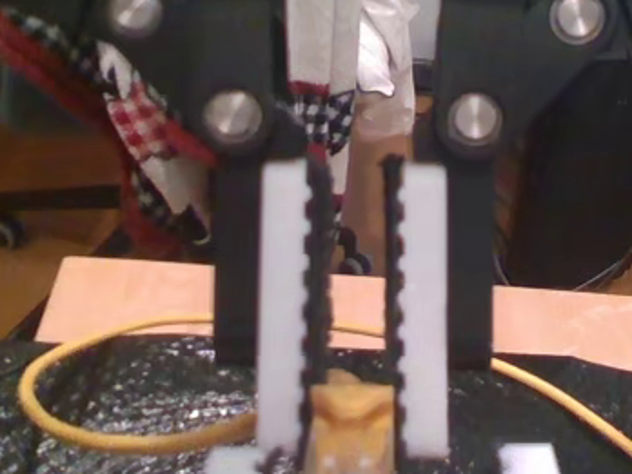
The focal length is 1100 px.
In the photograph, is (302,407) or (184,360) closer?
(302,407)

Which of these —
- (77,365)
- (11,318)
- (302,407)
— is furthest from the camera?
(11,318)

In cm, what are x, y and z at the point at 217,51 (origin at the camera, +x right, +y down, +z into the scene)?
(-1.3, -2.4, 14.2)

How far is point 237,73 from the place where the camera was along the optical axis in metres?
0.142

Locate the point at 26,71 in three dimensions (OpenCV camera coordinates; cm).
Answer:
(-29.2, -16.8, 115.3)

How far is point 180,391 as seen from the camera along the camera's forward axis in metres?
0.542

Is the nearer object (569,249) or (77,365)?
(77,365)

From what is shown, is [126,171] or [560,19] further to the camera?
[126,171]

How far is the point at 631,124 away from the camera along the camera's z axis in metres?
1.695

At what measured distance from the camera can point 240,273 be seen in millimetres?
145

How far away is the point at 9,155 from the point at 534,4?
1.970 metres

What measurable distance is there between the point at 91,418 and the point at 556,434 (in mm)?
222

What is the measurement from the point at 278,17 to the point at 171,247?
1.146 metres

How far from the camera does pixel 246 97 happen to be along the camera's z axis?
14.2cm

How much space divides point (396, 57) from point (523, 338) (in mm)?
775

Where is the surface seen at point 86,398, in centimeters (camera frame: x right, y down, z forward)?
(-10.8, 7.6, 53.6)

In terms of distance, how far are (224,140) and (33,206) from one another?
1.708m

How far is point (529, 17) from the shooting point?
0.456 ft

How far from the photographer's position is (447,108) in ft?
0.464

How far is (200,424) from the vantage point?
528 mm

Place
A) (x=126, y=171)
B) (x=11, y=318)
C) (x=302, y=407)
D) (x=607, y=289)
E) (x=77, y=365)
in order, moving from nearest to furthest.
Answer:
(x=302, y=407)
(x=77, y=365)
(x=126, y=171)
(x=11, y=318)
(x=607, y=289)

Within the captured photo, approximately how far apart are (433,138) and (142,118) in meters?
1.019

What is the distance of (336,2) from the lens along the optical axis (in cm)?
113.3
